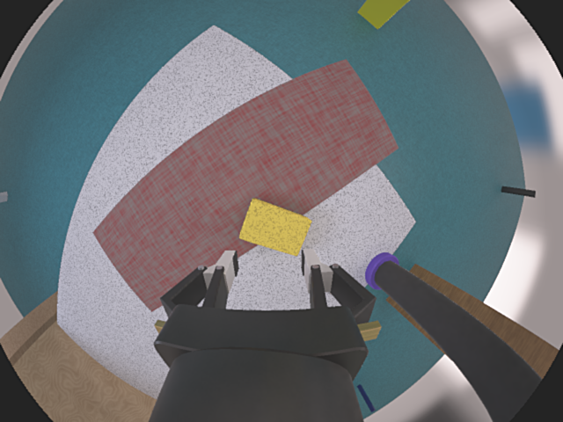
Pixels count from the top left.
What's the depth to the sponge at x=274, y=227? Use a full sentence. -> The z-distance from the camera to the sponge at x=274, y=227 is 0.310 meters.
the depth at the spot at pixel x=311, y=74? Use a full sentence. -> Measured from the camera, the spot at pixel x=311, y=74 is 0.305 meters away.
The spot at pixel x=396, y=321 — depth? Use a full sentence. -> The spot at pixel x=396, y=321 is at a depth of 1.400 meters.
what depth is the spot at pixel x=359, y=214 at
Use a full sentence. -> The distance from the camera to the spot at pixel x=359, y=214 is 0.368 meters.
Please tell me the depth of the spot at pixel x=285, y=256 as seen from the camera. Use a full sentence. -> The spot at pixel x=285, y=256 is at a depth of 0.357 meters.
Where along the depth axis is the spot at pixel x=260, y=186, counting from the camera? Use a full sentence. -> Measured from the camera, the spot at pixel x=260, y=186 is 0.328 meters away.
